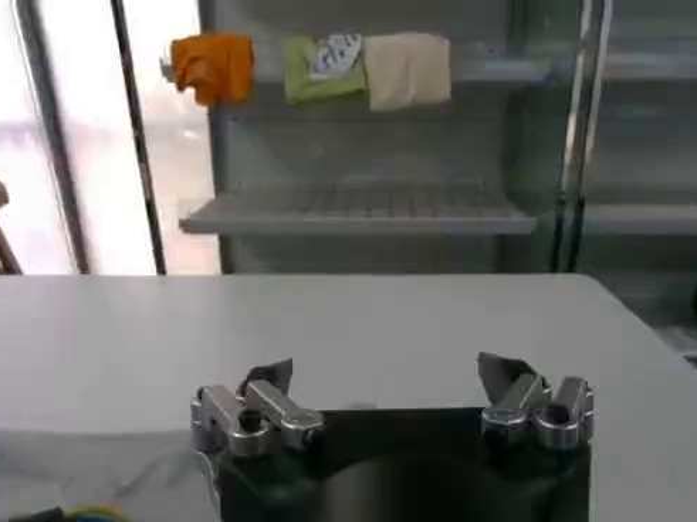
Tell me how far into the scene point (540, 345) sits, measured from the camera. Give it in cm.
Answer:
47
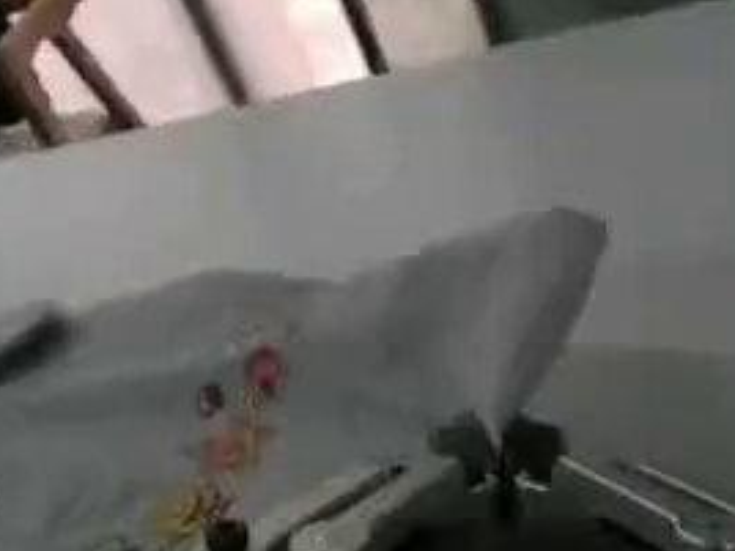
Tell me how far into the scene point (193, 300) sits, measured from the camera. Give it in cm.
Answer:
33
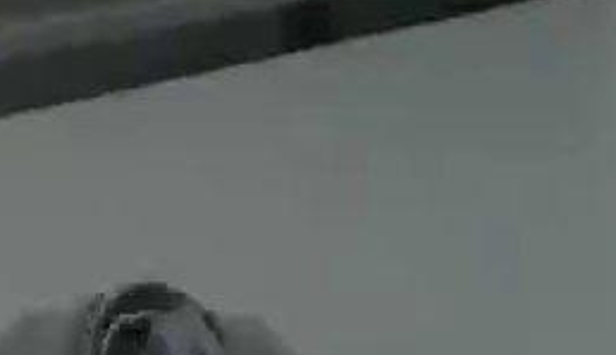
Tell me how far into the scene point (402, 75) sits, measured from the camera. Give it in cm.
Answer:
59
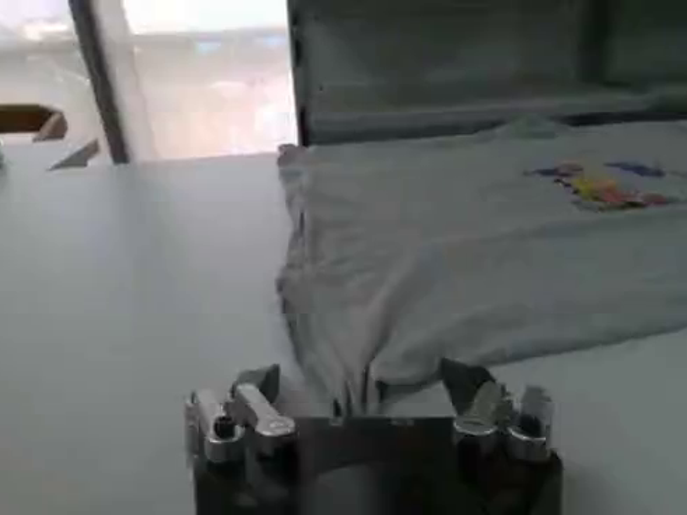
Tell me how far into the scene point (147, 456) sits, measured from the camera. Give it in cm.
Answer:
19
